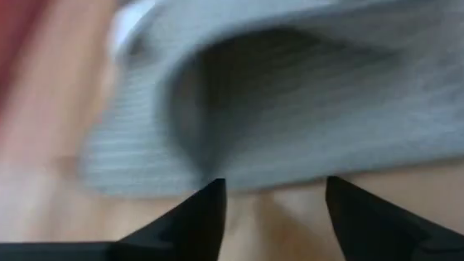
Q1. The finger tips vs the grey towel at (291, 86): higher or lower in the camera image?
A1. Lower

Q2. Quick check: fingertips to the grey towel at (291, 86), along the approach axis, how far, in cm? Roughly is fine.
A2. About 4cm

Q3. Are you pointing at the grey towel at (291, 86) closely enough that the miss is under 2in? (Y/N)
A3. Y

